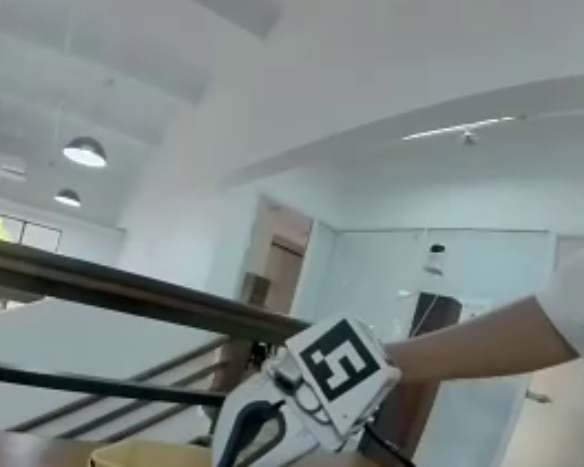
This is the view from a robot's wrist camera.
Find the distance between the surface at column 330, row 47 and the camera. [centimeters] The camera is 236.5 cm from the surface at column 330, row 47.
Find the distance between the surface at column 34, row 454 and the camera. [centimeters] The camera is 29.1 cm from the surface at column 34, row 454.
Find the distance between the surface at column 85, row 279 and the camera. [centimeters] The camera is 50.5 cm from the surface at column 85, row 279.
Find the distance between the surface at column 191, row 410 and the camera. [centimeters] The camera is 210.3 cm from the surface at column 191, row 410.
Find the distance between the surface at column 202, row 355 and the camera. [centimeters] The camera is 222.5 cm from the surface at column 202, row 355.
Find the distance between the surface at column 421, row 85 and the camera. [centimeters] The camera is 172.7 cm from the surface at column 421, row 85.
